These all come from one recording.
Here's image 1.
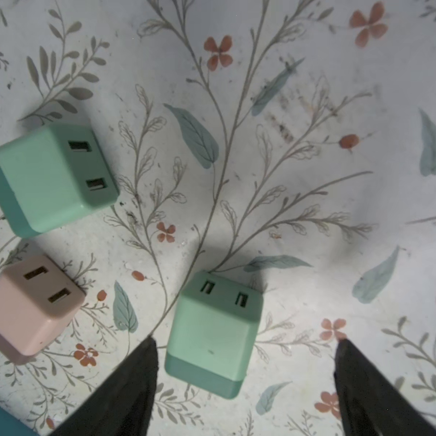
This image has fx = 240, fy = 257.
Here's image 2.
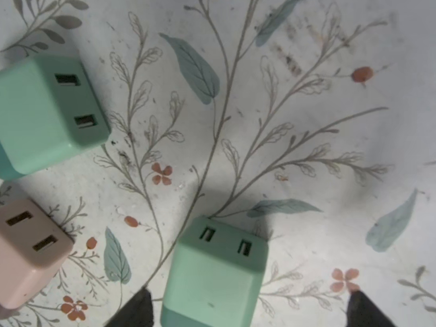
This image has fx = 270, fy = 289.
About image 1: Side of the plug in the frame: left.
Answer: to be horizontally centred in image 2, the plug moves right.
